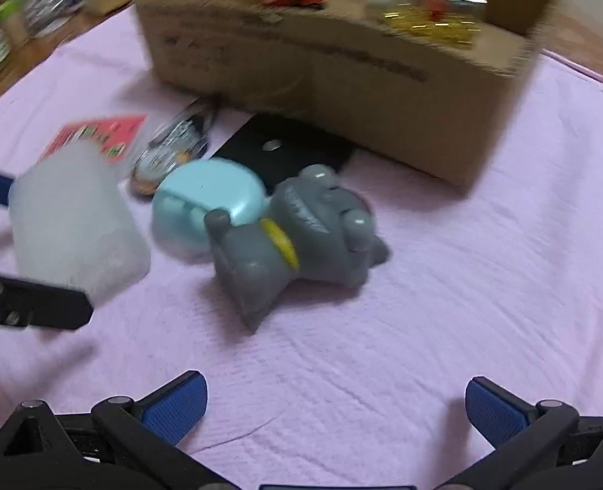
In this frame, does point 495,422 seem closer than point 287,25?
Yes

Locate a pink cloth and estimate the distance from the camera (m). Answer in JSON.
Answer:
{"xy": [514, 265], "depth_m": 0.177}

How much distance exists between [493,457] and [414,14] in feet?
0.985

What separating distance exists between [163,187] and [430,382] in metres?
0.155

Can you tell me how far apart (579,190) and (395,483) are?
0.198m

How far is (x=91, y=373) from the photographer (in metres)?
0.161

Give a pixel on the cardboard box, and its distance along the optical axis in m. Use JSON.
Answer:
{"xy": [352, 71], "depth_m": 0.183}

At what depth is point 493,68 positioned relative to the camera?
0.461 ft

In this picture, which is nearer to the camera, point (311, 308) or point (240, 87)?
point (311, 308)

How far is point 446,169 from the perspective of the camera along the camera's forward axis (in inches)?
7.68

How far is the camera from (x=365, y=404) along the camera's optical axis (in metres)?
0.147

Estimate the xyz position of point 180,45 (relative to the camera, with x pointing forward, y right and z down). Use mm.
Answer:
(238, -83, -135)

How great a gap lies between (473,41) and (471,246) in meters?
0.198

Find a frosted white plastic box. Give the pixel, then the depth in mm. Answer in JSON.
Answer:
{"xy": [76, 227], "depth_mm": 164}

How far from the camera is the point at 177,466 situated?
0.204 feet

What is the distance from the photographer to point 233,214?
0.181 metres

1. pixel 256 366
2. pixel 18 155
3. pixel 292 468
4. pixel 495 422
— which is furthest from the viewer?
pixel 18 155

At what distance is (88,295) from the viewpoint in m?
0.148

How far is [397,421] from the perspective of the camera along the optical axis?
142 mm

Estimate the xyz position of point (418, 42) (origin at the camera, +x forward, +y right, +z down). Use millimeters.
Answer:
(150, 47, -87)
